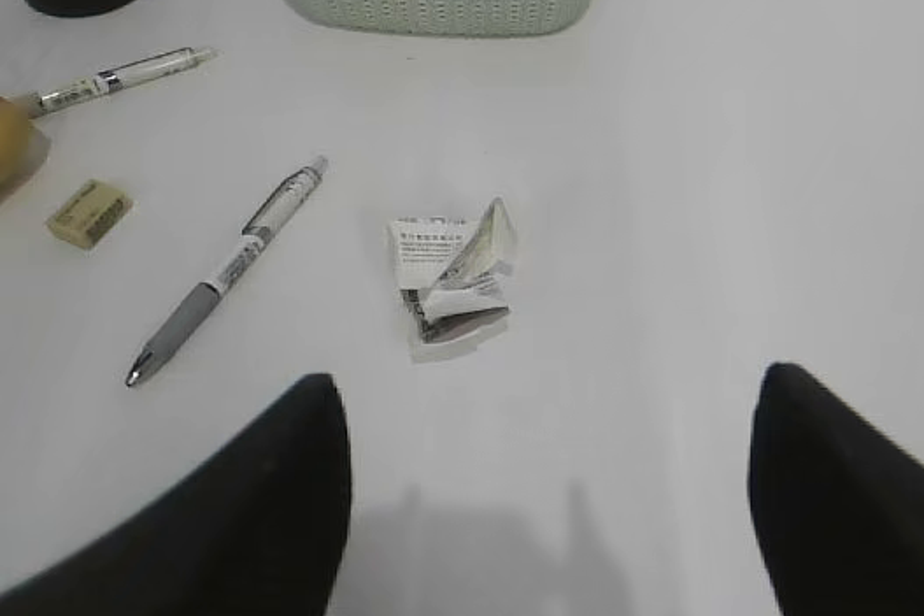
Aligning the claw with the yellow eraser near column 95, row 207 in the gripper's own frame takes 21.7 centimetres left and 8.0 centimetres down.
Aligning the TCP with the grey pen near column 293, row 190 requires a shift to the left.
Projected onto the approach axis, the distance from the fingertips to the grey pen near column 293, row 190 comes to 31.3 centimetres.
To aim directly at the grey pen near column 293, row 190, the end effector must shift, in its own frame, down.
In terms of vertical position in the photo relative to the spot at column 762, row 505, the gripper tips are further up.
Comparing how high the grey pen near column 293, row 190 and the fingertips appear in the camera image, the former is higher.
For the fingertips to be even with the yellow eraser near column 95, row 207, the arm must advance 29.7 centimetres.
